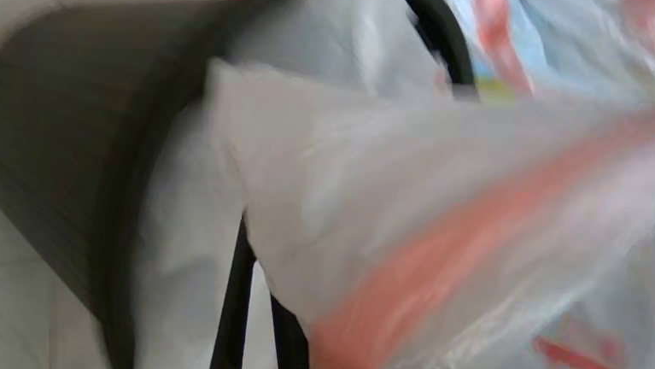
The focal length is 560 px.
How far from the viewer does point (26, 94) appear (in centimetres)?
27.8

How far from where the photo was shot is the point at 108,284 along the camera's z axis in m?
0.193

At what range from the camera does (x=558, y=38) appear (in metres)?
0.450

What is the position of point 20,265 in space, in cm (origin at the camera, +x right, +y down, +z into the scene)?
(-24.4, 6.3, 41.0)

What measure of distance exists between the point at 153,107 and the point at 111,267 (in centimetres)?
5.9

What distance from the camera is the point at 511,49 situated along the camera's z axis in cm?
38.7

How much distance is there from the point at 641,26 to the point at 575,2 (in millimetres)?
46

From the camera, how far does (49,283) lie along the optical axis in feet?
1.411

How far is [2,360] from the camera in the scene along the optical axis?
0.414 meters

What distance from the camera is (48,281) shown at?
429mm

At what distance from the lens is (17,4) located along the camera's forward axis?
0.375 meters

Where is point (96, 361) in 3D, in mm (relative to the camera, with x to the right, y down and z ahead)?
(-213, 164, 480)

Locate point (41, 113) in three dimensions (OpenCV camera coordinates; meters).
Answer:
(-0.139, -0.035, 0.257)

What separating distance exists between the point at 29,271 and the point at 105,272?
0.908 feet

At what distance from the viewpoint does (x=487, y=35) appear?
382mm
